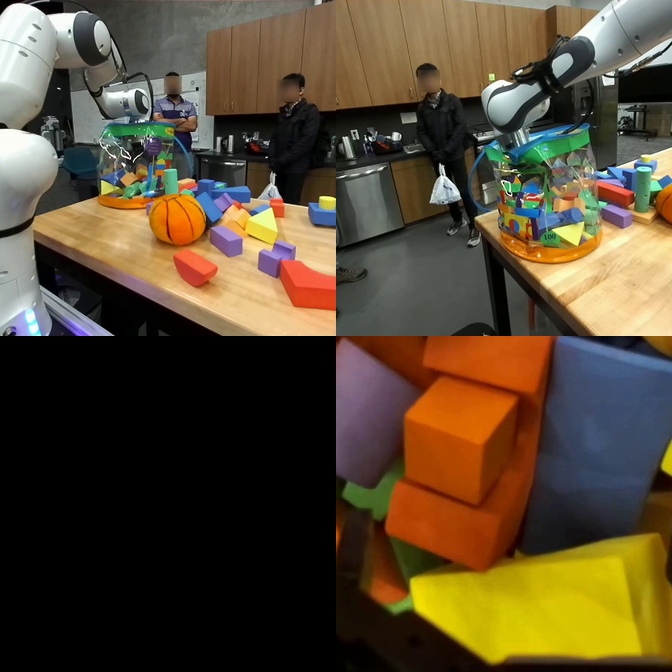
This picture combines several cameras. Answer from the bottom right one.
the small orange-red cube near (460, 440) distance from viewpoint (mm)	149
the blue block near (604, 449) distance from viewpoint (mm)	165
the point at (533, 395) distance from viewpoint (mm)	158
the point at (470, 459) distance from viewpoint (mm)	151
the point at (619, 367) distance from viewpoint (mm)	153
